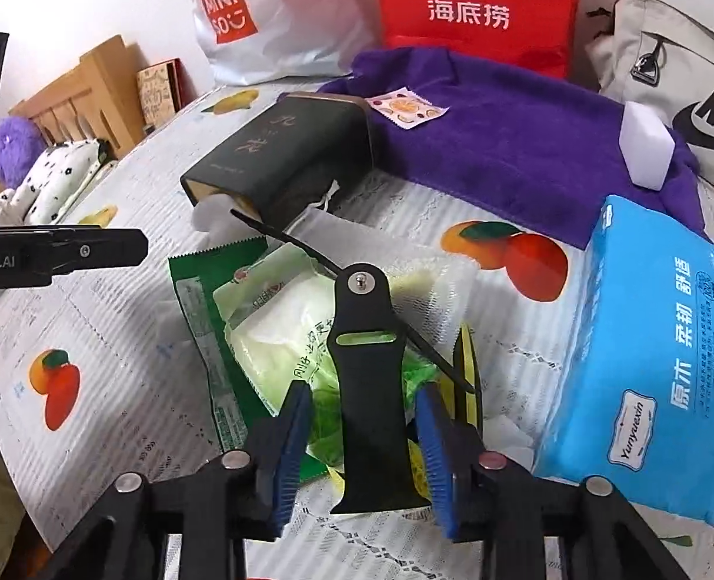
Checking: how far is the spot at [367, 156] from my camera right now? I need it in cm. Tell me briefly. From the viewpoint of this photo, the spot at [367, 156] is 25.9cm away.
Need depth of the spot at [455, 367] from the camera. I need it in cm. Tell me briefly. The z-distance from the camera to the spot at [455, 367] is 14.6cm.
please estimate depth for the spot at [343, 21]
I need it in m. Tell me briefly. Looking through the camera, the spot at [343, 21] is about 0.362m away.
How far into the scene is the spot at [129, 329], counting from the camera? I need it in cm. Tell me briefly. In this image, the depth of the spot at [129, 329] is roughly 21.7cm.
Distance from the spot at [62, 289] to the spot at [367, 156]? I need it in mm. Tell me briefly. Going straight from the spot at [367, 156] to the spot at [62, 289] covers 301mm.
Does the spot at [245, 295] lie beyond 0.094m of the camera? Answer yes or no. Yes
